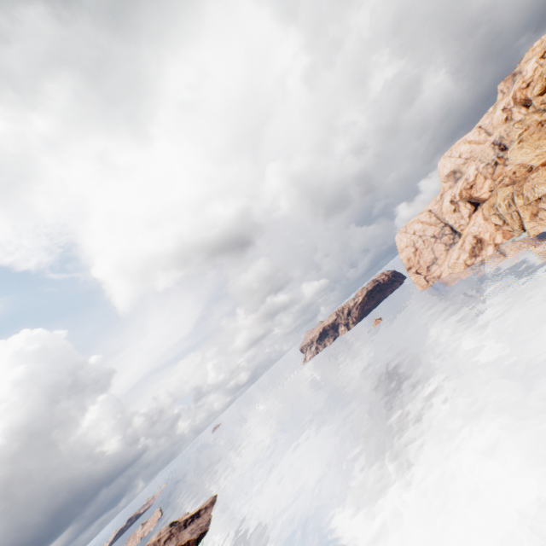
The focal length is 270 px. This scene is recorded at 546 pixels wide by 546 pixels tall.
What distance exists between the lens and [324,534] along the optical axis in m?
44.8

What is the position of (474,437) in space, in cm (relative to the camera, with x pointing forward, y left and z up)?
(3847, -2843, -2314)

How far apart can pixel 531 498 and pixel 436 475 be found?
12501 mm

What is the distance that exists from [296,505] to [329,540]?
688 inches

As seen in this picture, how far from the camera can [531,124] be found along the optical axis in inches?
3041

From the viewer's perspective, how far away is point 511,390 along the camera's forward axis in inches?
1592

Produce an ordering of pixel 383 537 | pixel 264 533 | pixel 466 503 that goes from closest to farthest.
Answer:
pixel 466 503, pixel 383 537, pixel 264 533

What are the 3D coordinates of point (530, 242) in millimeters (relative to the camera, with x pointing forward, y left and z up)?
(79875, -75257, 8861)

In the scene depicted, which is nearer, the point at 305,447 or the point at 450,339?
the point at 450,339

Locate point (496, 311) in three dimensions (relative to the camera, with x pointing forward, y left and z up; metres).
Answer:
(62.25, -50.87, -8.85)

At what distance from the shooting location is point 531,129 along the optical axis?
257 feet

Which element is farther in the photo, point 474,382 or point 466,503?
point 474,382

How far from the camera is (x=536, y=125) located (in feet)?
253

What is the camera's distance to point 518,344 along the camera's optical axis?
4759 cm

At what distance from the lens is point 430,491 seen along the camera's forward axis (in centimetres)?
3659

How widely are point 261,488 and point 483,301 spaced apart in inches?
3168

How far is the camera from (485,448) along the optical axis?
35750 millimetres

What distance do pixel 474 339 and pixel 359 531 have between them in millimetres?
43609

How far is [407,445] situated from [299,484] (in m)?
31.1

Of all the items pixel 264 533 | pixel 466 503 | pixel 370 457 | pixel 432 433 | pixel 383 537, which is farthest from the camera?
pixel 264 533

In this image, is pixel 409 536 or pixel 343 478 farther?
pixel 343 478

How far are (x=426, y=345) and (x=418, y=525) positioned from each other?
48.9 m

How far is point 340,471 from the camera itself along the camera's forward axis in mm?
56219
